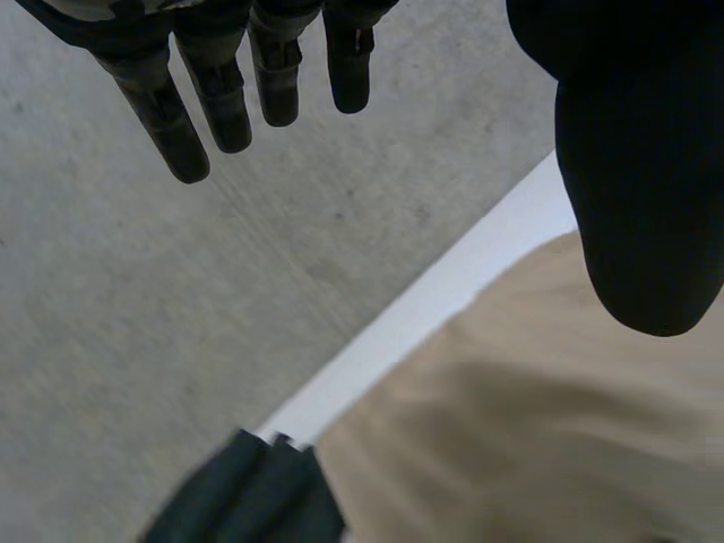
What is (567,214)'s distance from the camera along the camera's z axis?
1.620 feet

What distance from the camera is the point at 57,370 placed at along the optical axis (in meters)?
0.520

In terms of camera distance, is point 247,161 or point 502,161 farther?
point 502,161

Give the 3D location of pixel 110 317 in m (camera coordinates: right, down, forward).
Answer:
(-0.311, 0.052, 0.542)

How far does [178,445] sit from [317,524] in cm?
33.9

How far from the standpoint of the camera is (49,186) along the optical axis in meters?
0.526

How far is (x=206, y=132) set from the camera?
0.590m

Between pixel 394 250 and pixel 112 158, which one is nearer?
pixel 112 158

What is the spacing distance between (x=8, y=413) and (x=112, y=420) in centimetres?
10.7

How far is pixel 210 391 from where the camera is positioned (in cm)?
57.9

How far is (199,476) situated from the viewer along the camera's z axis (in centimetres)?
35.7

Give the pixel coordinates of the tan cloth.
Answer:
(544,430)

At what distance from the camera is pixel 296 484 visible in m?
0.333

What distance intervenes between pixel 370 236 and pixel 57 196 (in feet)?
1.330

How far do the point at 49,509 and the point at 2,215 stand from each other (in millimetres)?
346

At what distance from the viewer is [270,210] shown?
619mm

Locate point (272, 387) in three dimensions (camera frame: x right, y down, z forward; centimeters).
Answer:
(-12.5, 15.4, 60.7)
